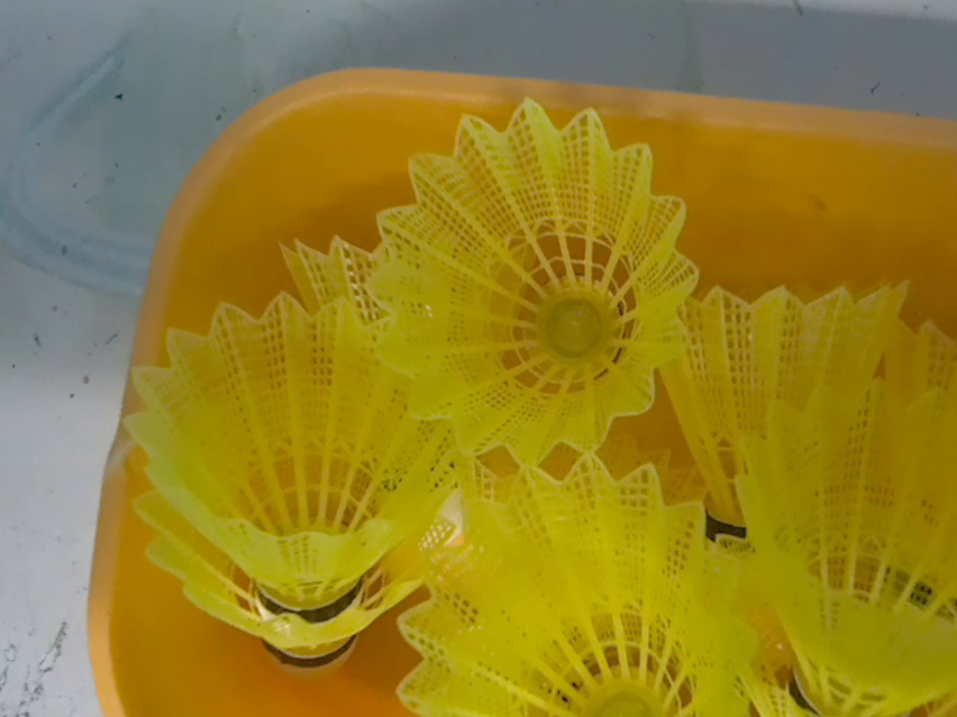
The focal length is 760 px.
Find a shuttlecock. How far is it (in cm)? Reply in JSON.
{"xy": [535, 282], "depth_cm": 16.7}
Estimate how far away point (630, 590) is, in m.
0.155
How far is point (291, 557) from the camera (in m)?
0.157
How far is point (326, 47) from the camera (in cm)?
25.1
